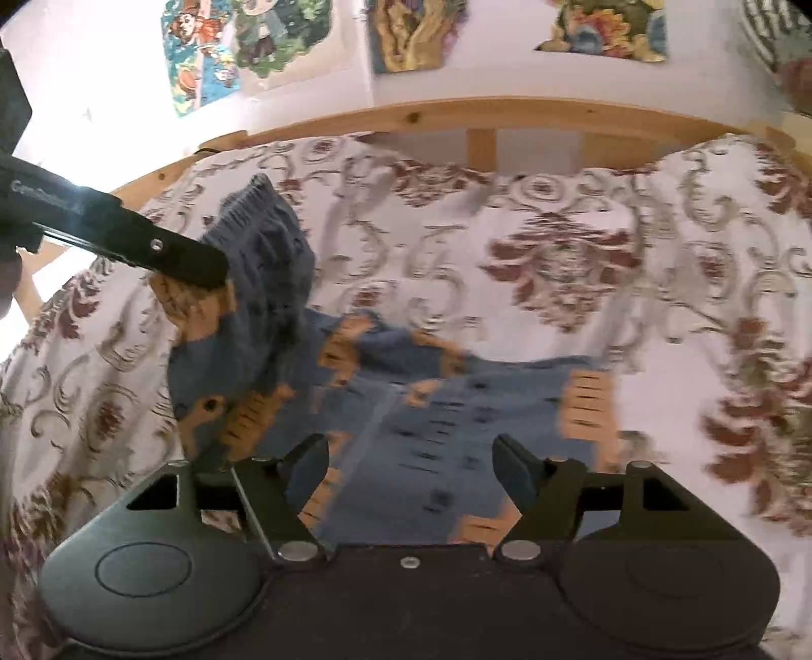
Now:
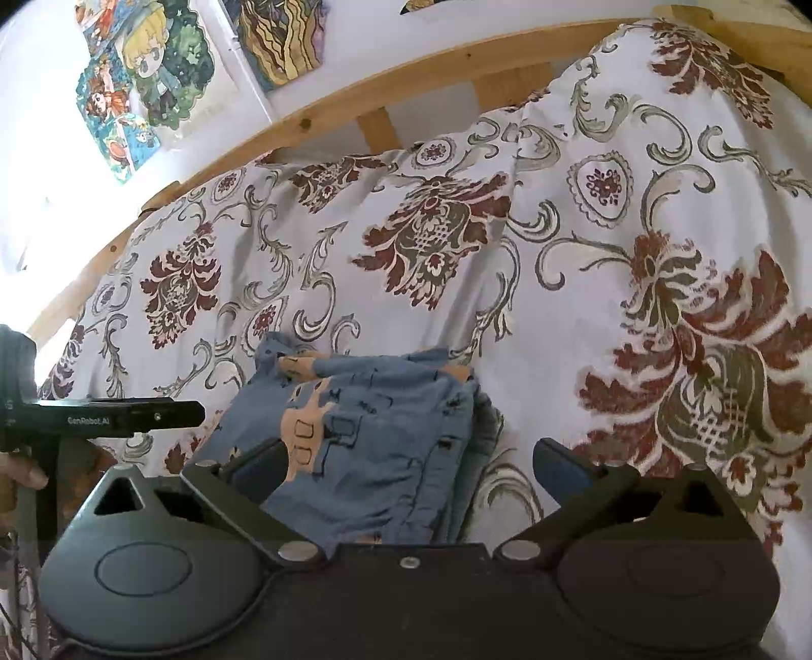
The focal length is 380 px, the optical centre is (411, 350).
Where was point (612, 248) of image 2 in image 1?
[714, 320]
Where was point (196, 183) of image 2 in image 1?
[270, 139]
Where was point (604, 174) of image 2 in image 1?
[712, 259]
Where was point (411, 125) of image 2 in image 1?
[510, 153]
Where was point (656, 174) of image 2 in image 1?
[756, 272]
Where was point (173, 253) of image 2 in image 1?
hidden
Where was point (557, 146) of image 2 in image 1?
[673, 223]
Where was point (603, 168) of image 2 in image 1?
[711, 254]
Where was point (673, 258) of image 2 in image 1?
[767, 340]
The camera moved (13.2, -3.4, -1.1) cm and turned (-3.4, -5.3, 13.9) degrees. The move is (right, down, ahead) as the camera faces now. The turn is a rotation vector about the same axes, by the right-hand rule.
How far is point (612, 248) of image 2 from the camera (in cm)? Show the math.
In image 1: (714, 320)
Lens distortion: too large to triangulate
Estimated depth: about 23.8 cm
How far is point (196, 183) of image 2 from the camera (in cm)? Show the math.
In image 1: (270, 139)
Lens distortion: too large to triangulate
Estimated depth: about 63.8 cm
